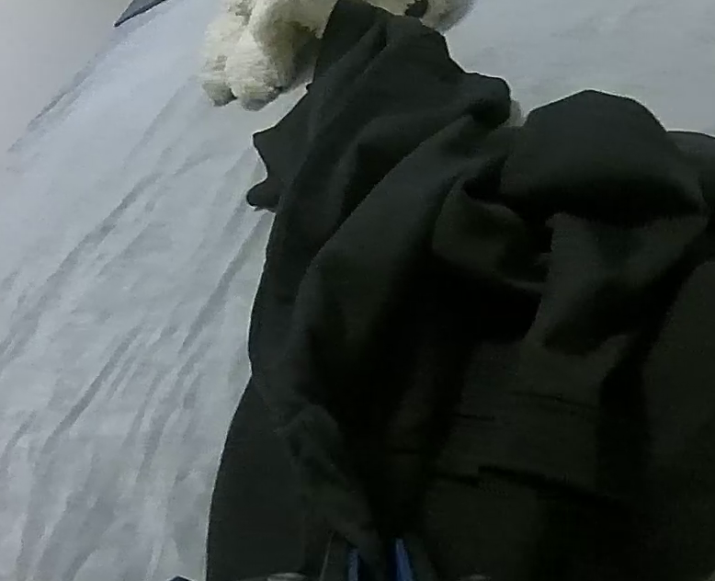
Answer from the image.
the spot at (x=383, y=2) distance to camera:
47 centimetres.
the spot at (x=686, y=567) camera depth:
15 centimetres.
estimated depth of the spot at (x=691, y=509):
15 centimetres.
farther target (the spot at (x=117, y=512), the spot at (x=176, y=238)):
The spot at (x=176, y=238).
